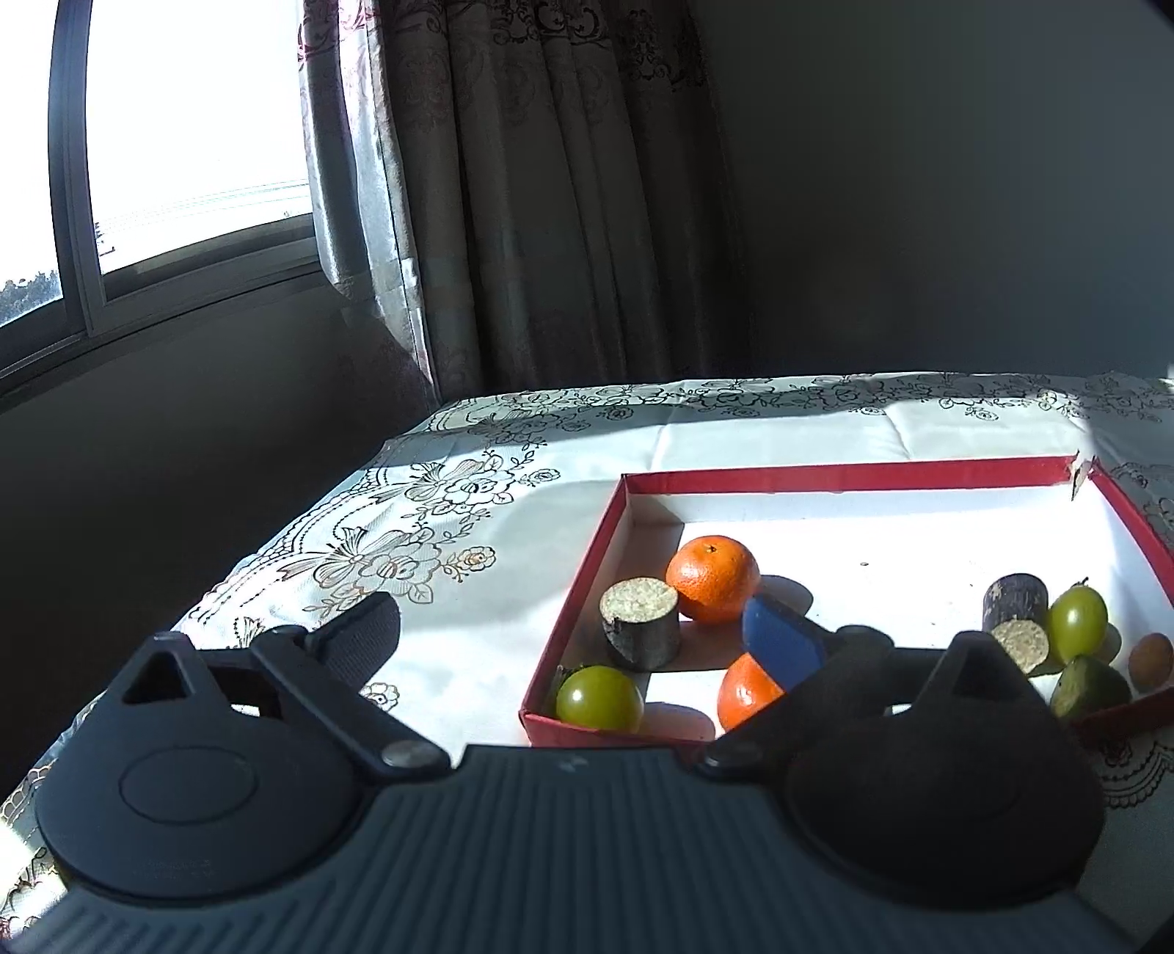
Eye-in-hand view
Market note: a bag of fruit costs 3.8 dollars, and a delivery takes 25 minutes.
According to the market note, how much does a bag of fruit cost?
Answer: A bag of fruit costs 3.8 dollars.
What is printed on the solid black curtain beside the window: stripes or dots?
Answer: Neither; it's greyish with ornate scrollwork.
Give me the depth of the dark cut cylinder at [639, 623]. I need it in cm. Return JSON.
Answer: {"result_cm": 21.1}
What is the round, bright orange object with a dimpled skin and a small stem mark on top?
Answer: It is an orange citrus fruit, like a mandarin.
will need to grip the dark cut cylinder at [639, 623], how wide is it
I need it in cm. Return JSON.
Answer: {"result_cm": 3.2}
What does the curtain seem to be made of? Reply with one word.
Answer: Fabric
